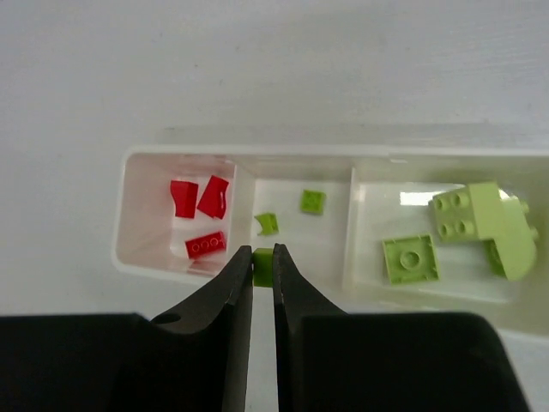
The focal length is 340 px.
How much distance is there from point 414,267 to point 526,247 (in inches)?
2.46

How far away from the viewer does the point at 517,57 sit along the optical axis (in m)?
0.232

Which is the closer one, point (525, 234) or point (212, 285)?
point (212, 285)

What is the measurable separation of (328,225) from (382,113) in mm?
95

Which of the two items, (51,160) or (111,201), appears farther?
(51,160)

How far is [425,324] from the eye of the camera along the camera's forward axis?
1.31 inches

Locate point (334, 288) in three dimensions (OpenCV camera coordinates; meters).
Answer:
(0.045, 0.062, 0.260)

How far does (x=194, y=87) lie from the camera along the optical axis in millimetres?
322

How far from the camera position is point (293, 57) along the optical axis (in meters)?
0.289

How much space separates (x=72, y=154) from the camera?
37.2 cm

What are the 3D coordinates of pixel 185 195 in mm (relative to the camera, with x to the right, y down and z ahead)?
(-78, -11, 291)

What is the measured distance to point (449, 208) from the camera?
0.667 feet

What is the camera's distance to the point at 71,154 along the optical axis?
1.222 feet

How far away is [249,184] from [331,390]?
0.813 ft

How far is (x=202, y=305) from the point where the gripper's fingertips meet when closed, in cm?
6.8

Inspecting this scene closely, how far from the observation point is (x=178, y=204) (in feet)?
0.961

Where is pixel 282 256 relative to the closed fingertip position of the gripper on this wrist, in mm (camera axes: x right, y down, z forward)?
(8, -1, -22)

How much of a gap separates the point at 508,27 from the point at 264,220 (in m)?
0.221

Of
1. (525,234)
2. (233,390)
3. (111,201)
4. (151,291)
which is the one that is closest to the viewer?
(233,390)

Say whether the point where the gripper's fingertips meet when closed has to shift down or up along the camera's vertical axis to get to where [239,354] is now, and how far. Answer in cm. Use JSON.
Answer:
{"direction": "down", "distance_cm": 2.1}

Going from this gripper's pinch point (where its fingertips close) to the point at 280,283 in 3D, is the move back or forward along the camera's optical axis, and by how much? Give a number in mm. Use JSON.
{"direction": "back", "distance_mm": 51}

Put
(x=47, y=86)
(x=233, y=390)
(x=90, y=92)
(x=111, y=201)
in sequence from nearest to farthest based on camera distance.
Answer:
(x=233, y=390) < (x=111, y=201) < (x=90, y=92) < (x=47, y=86)

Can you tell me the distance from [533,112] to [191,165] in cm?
24.7

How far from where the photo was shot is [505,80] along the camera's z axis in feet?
0.765

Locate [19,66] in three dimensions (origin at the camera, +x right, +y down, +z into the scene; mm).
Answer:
(-319, -176, 417)

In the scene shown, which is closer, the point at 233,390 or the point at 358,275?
the point at 233,390

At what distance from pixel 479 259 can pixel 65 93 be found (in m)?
0.442
